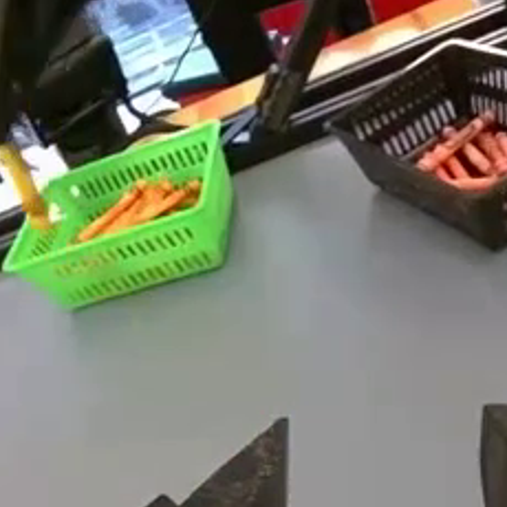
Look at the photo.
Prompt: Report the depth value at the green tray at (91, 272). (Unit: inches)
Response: 19.1

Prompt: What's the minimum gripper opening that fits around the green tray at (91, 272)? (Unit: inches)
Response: 6.4

